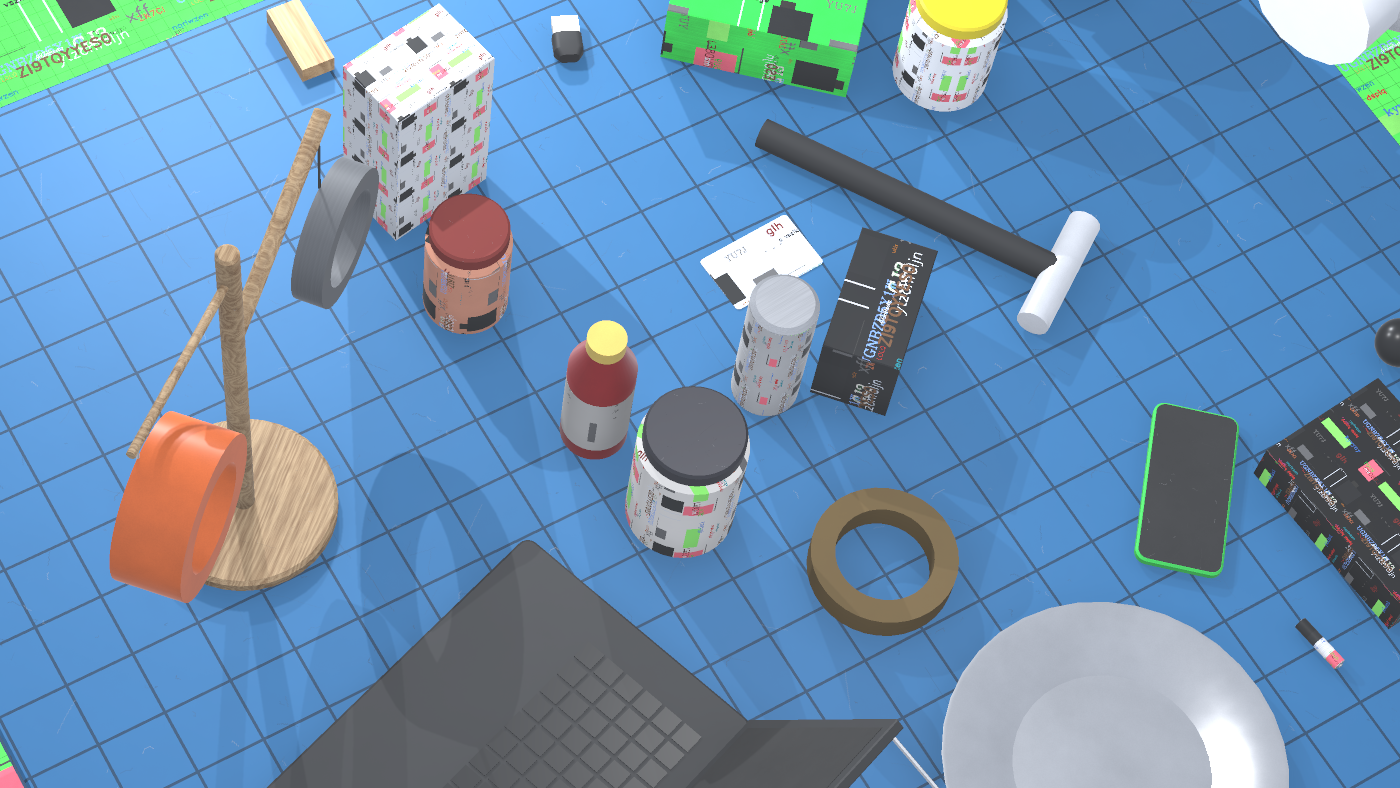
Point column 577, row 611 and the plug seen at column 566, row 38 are 0.5 meters apart.
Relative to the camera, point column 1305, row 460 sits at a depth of 2.3 meters.
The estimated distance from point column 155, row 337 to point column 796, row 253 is 0.5 meters.
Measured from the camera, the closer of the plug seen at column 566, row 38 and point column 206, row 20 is the plug seen at column 566, row 38.
